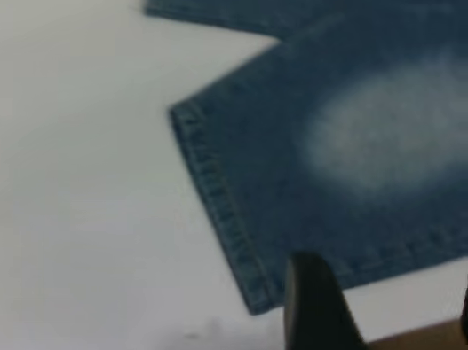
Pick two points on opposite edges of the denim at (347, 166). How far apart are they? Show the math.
Physical size ≈ 20.9 cm
Endpoints: (309, 28), (378, 278)
Size in pixels = √((378 - 309)² + (278 - 28)²) = 259 px
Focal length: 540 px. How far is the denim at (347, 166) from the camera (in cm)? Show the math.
Depth = focal length · physical size / size in pixels = 540 · 20.9 / 259 = 43.6 cm
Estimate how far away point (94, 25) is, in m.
0.493
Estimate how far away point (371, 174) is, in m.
0.417
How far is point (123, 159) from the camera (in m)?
0.445
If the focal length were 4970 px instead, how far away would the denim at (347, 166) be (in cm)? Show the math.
Depth = focal length · physical size / size in pixels = 4970 · 20.9 / 259 = 401.1 cm
